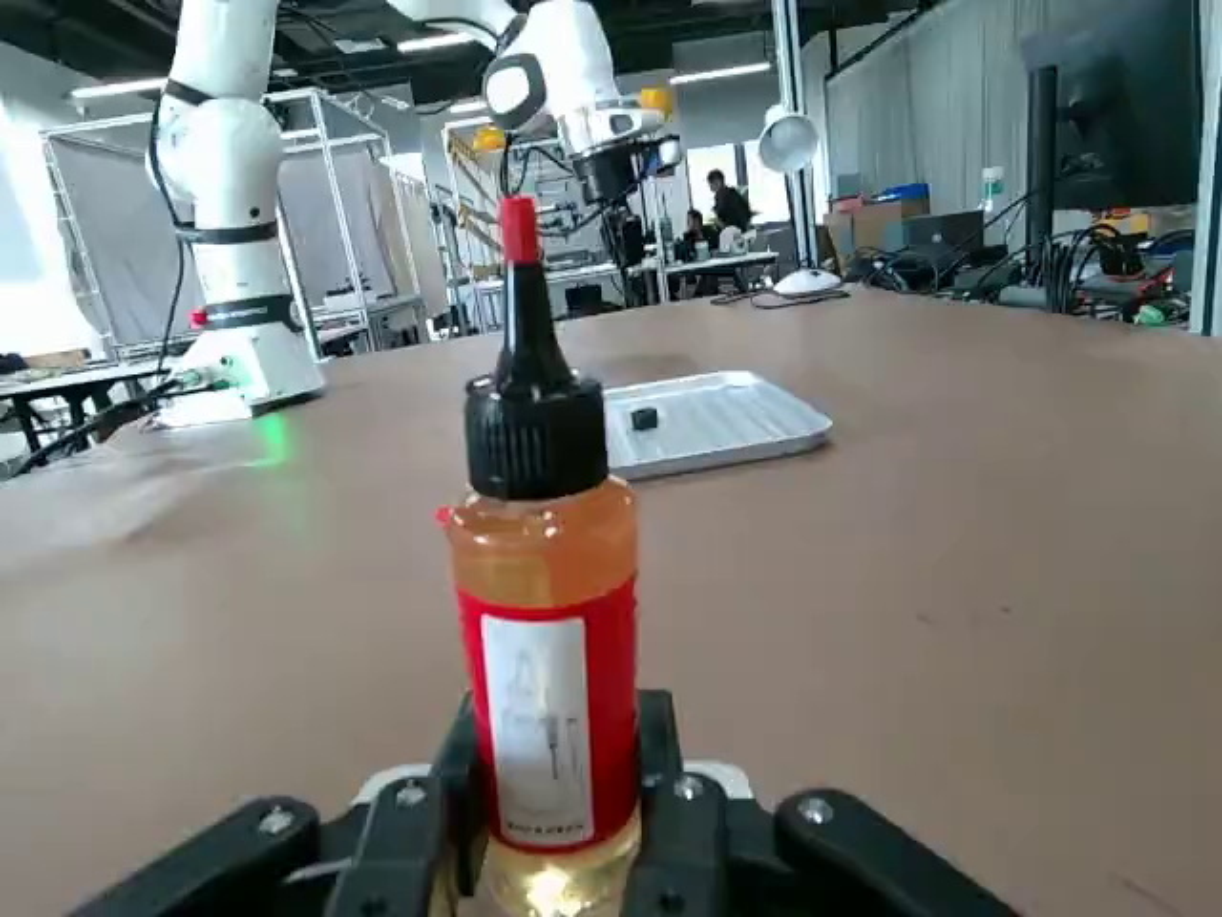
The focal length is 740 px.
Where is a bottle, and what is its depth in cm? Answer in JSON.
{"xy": [541, 535], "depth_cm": 10.9}
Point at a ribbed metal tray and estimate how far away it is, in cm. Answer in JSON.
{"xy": [718, 419], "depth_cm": 58.3}
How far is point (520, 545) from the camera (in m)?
0.109
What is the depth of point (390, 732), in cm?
25.0
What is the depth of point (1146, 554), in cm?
28.8
